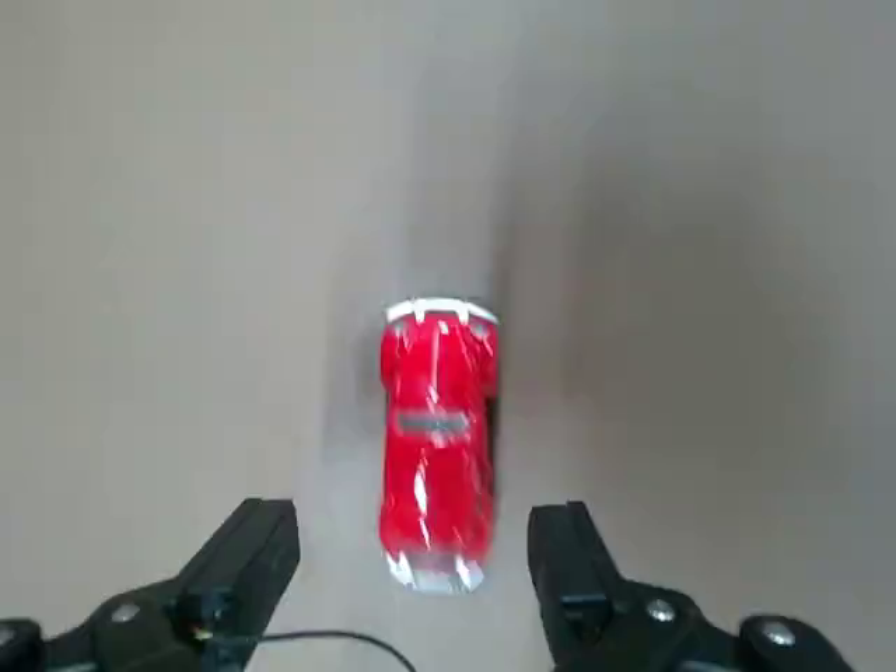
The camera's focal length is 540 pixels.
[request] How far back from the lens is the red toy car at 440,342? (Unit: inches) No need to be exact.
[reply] ~8 inches
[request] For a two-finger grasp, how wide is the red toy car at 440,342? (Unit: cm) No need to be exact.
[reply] ~4 centimeters
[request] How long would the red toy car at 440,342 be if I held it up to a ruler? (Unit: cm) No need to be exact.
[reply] ~12 centimeters
